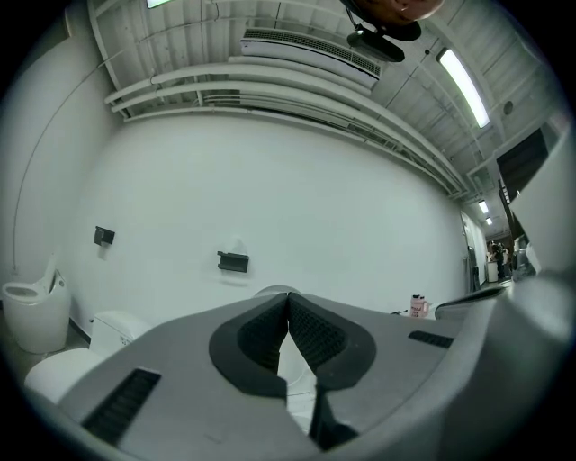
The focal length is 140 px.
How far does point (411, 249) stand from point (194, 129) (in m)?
2.52

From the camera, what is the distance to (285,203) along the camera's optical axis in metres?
0.95

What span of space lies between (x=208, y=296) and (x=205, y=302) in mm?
38

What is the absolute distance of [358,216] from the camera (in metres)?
1.05

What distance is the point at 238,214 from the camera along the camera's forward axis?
0.86m

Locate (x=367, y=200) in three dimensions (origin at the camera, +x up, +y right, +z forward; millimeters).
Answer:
(269, 748, 1136)

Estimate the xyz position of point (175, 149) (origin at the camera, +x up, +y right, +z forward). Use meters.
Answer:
(0.722, -1.007, 0.921)

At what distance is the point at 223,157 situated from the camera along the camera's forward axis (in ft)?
3.21

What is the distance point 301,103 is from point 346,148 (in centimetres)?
67.6

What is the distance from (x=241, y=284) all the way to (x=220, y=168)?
85.5cm

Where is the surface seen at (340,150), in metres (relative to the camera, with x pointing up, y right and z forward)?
(0.846, 0.577, 1.284)

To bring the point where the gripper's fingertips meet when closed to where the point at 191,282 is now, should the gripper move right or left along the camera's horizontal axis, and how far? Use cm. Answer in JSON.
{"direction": "left", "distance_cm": 58.0}

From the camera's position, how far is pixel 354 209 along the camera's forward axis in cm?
106.8

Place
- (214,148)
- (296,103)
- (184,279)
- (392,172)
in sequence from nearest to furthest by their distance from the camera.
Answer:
1. (184,279)
2. (214,148)
3. (296,103)
4. (392,172)

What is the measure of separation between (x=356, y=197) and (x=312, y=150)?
610 mm

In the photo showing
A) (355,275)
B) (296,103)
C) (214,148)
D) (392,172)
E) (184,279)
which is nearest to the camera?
(184,279)

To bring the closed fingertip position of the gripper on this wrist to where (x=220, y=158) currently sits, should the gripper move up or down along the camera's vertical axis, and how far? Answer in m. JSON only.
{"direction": "up", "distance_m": 0.639}

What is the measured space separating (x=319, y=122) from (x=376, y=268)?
158.1 centimetres

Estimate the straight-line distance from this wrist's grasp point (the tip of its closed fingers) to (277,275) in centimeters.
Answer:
72.9

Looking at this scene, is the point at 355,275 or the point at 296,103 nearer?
the point at 355,275

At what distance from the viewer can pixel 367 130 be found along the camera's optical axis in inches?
50.14

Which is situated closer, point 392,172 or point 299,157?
point 299,157

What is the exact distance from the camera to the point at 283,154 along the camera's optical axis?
110.0cm

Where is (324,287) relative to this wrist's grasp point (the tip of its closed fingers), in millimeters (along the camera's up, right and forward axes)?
(-327, 236, 716)

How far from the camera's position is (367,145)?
4.828 ft

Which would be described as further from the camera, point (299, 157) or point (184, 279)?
point (299, 157)

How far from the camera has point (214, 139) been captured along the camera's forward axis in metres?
1.02
